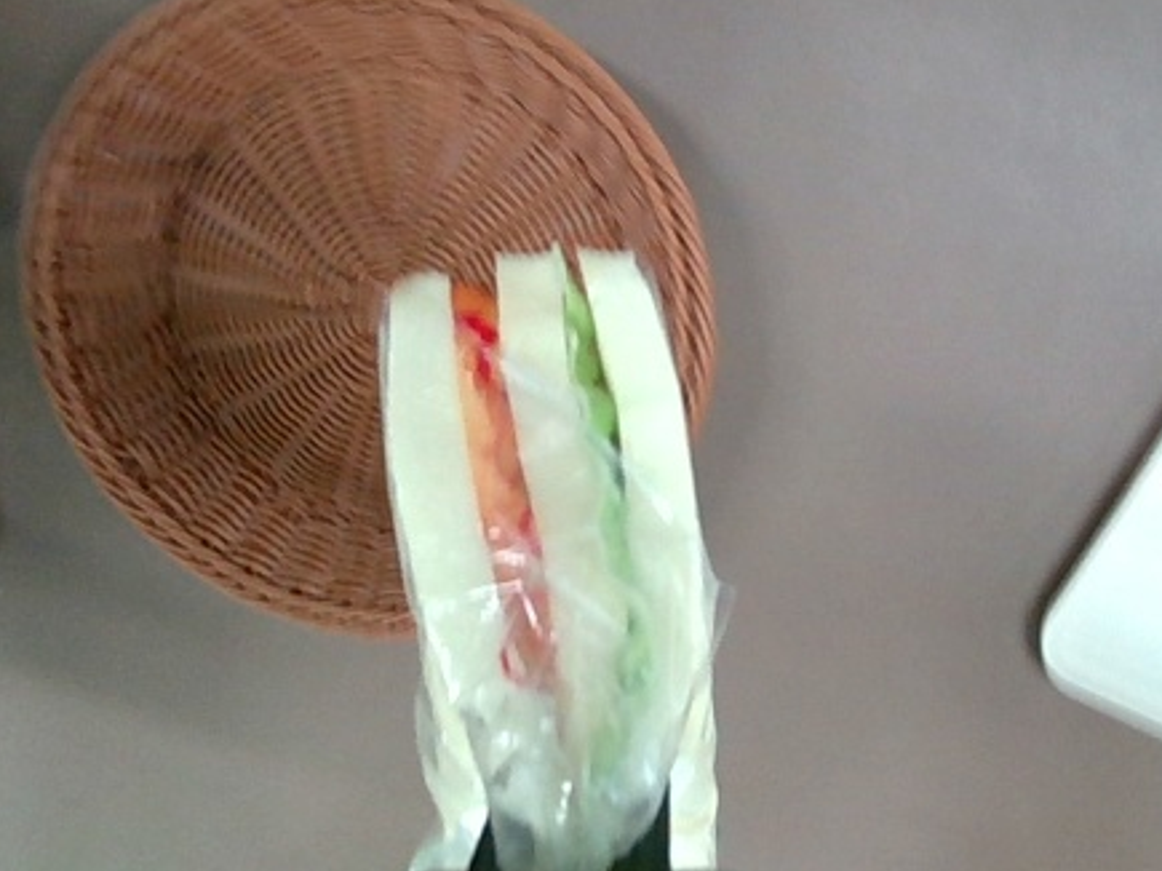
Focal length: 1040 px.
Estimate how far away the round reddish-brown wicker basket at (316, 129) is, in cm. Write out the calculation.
True span ≈ 28.6 cm
Edge pixels: (86, 460), (610, 81)
Span in the image = √((610 − 86)² + (460 − 81)²) = 647 px
Depth = focal length × true span / span in the image = 1040 × 28.6 / 647 = 46.0 cm
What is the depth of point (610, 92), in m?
0.413
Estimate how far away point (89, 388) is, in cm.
45.5
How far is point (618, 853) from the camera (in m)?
0.125
